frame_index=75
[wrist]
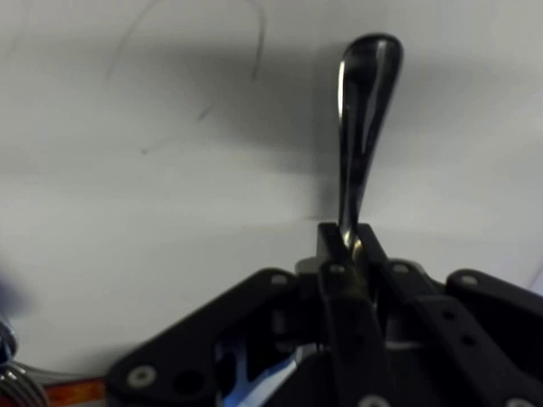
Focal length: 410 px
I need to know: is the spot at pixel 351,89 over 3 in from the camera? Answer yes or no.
yes
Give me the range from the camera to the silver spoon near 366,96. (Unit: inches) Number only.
5.4
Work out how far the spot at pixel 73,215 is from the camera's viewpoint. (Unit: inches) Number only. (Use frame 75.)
6.5
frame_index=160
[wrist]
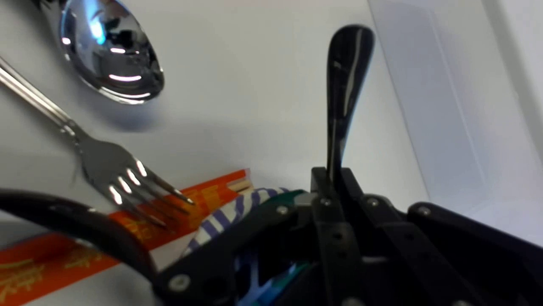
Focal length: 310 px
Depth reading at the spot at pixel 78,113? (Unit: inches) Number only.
7.0
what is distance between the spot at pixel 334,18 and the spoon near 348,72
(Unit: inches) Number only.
8.2
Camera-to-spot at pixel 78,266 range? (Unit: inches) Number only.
6.4
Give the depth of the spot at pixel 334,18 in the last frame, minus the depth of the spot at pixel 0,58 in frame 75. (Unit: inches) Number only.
7.6
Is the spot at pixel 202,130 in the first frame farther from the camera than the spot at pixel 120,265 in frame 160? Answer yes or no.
no
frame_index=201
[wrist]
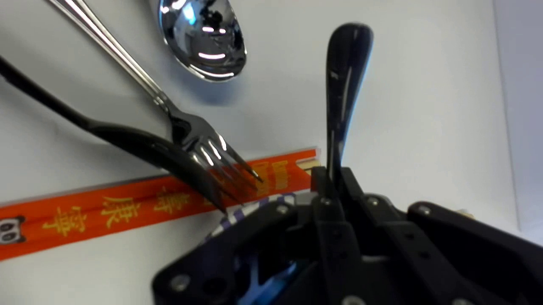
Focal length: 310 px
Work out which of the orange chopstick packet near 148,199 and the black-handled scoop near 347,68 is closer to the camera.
black-handled scoop
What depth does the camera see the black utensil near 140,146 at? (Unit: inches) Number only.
6.6
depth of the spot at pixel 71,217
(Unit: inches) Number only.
6.9
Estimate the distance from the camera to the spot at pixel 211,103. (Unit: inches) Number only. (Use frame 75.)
5.5
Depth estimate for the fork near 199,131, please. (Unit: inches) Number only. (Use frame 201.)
7.8
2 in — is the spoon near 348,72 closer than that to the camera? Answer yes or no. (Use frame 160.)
no
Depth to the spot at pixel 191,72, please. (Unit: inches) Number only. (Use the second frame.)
8.7
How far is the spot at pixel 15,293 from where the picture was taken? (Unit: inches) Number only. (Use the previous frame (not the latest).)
5.8
